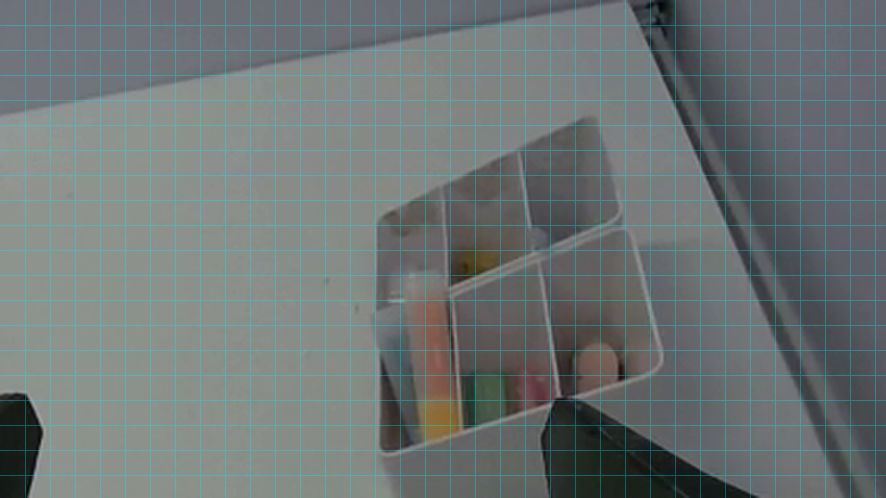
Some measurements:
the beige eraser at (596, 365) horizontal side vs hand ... right
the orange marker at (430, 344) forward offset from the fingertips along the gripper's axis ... 9.2 in
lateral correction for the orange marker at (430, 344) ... right
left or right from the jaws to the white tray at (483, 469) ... right
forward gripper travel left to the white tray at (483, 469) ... 6.4 in
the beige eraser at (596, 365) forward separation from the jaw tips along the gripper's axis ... 8.5 in
